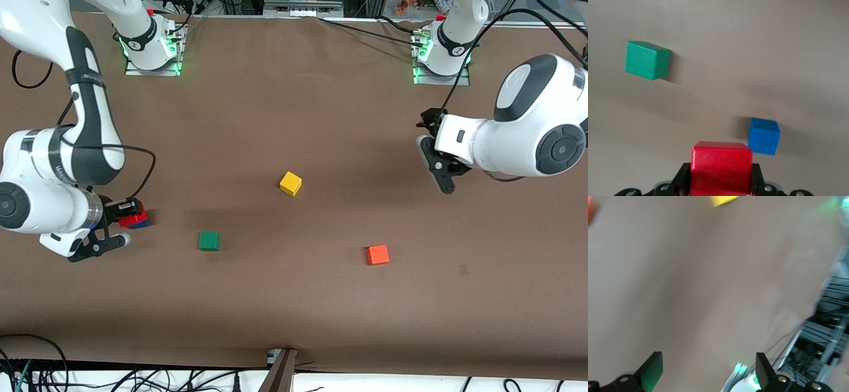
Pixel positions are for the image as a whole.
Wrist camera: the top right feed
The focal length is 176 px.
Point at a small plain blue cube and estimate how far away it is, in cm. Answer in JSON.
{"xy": [763, 135], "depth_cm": 30.1}
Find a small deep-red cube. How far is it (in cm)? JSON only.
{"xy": [719, 173], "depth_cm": 14.7}
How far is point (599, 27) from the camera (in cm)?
30.9
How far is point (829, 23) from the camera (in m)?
0.279
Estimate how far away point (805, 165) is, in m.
0.367
